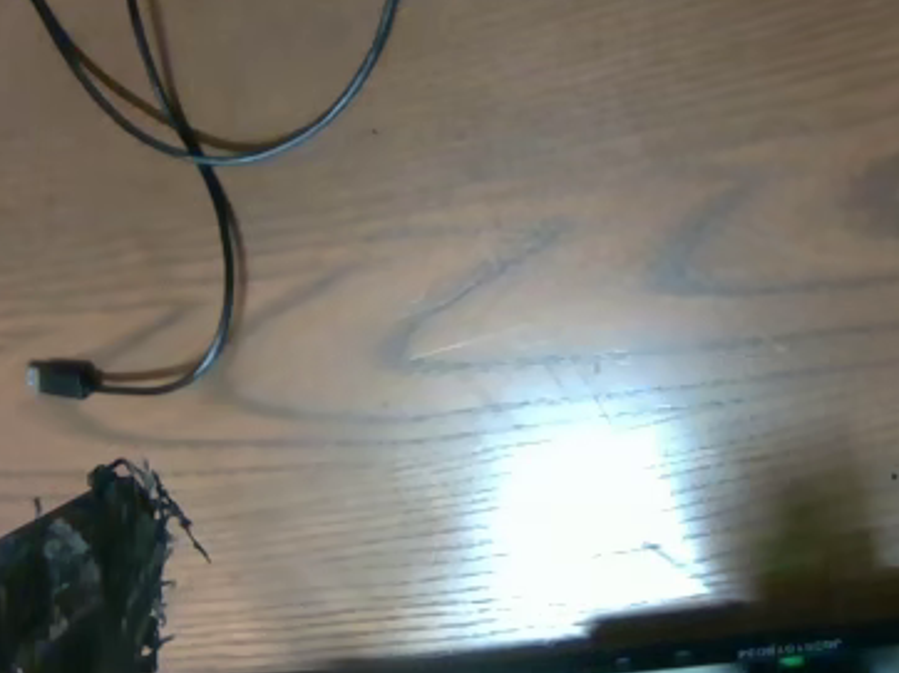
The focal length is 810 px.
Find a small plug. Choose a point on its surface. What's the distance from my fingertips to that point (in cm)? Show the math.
Where the fingertips would meet: at (542, 548), depth ~ 9.5 cm
Small plug: at (68, 378), depth ~ 41.9 cm
Forward = object depth - fingertip depth = 41.9 - 9.5 = 32.4 cm
Right of the fingertips ~ -24.9 cm
Down from the fingertips ~ 3.1 cm
Straight-line distance = sqrt(forward**2 + right**2 + down**2) = sqrt(32.4**2 + (-24.9)**2 + 3.1**2) = 41.0 cm
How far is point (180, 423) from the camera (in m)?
0.42
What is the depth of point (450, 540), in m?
0.40
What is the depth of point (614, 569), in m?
0.39
